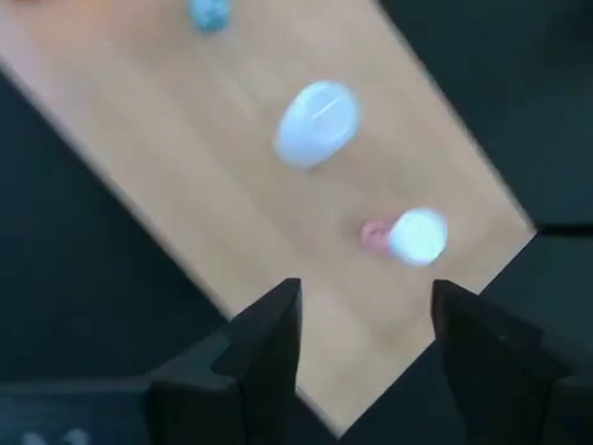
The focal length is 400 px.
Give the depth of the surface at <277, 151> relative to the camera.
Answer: 241 mm.
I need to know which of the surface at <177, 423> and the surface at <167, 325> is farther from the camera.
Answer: The surface at <167, 325>.
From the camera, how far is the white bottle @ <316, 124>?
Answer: 183 mm.
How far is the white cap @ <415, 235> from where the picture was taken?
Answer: 191 mm.
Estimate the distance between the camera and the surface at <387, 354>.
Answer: 253 mm.
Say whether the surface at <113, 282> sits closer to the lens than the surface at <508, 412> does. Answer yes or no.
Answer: No.
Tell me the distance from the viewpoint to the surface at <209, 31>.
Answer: 233 mm.
